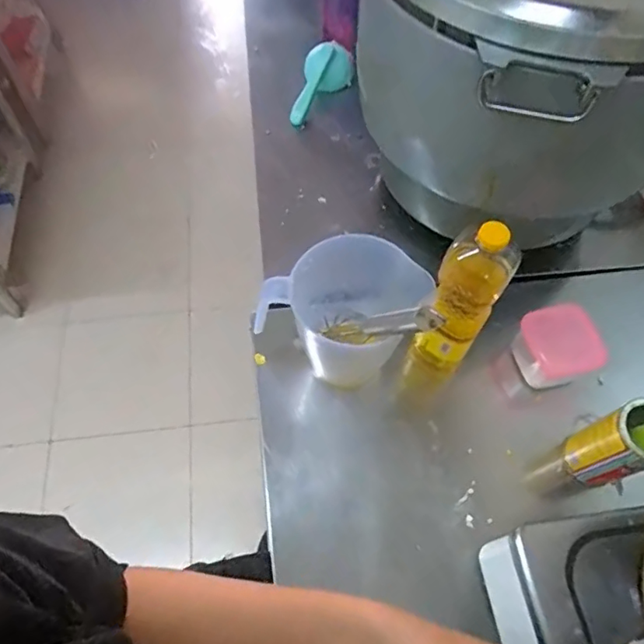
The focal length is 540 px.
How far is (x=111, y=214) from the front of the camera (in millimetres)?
2122

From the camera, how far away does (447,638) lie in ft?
1.27

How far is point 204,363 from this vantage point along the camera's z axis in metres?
1.87

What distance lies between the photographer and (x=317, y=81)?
1.06 meters

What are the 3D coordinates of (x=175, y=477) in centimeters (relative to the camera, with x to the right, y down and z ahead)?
(-39.4, 41.9, 146.3)

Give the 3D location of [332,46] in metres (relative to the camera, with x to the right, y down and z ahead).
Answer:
(0.021, -0.549, 1.082)

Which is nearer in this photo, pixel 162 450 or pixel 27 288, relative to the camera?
pixel 162 450

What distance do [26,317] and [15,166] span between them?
1.824 feet

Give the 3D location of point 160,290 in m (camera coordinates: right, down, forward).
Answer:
(-0.555, -0.108, 1.868)

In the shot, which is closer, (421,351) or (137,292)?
(421,351)

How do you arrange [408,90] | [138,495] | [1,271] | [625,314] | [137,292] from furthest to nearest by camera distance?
[137,292] > [1,271] > [138,495] > [625,314] > [408,90]

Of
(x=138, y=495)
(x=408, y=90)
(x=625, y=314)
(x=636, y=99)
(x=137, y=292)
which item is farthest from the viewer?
(x=137, y=292)

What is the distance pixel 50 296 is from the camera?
1.82 m

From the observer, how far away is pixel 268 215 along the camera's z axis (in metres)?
0.93

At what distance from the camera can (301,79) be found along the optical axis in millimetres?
1073

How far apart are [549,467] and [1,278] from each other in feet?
5.30

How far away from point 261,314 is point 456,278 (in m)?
0.24

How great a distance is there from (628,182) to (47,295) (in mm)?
1715

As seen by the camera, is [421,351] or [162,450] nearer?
[421,351]

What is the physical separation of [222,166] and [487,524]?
1727 mm

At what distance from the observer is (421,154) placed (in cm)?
82.6

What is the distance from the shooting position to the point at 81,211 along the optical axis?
2.14 m

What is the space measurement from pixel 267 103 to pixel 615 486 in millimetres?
905
